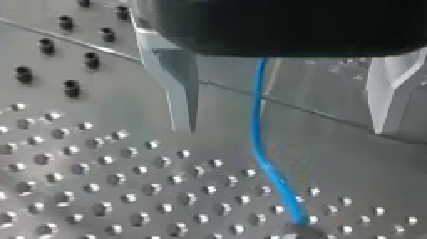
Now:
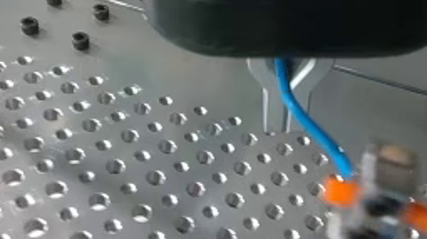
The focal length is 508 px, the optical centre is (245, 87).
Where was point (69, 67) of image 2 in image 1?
[60, 113]
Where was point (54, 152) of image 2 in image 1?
[44, 196]
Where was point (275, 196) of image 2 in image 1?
[252, 236]
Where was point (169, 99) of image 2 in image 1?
[154, 143]
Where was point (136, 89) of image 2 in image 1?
[123, 134]
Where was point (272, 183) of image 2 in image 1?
[250, 223]
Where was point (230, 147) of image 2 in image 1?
[210, 189]
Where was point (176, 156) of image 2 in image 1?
[159, 198]
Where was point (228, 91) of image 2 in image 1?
[209, 134]
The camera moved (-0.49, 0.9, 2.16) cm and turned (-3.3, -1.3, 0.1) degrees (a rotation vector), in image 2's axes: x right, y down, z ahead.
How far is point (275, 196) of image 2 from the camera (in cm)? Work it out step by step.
Same point in image 1: (252, 236)
Lens distortion: small
Corrected for the turn = (252, 236) rotated by (3.3, 1.3, -0.1) degrees = (264, 205)
Parallax in x = 264 - 275 = -11 px
Pixels from centre = 264 - 245 = 19 px
Depth = (focal length * move right - pixels from centre * move ahead) / parallax = (508 * (-0.49) - 19 * 2.16) / (-11) = (-248.92 - 41.04) / (-11) = -289.96 / (-11) = 26.4 cm
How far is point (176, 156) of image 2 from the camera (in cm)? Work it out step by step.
Same point in image 1: (159, 198)
Lens distortion: small
Corrected for the turn = (159, 198) rotated by (3.3, 1.3, -0.1) degrees = (172, 167)
Parallax in y = 167 - 156 = 11 px
Pixels from centre = 167 - 87 = 80 px
Depth = (focal length * move down - pixels from centre * move ahead) / parallax = (508 * 0.9 - 80 * 2.16) / 11 = (457.2 - 172.8) / 11 = 284.4 / 11 = 25.9 cm
